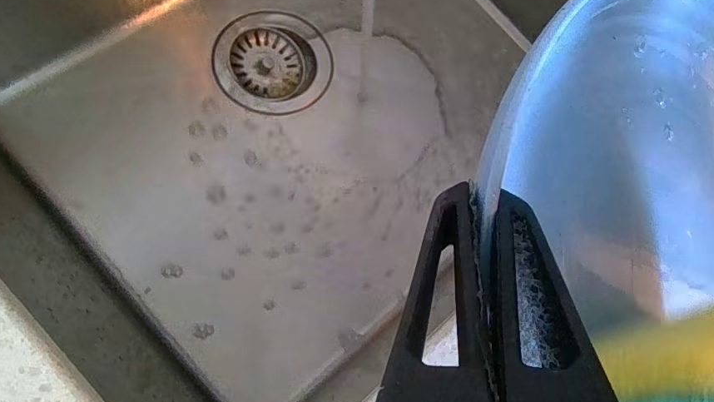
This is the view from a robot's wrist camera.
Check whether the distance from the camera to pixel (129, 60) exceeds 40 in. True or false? False.
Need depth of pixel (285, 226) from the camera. 21.3 in.
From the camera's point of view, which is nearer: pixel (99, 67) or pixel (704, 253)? Pixel (704, 253).
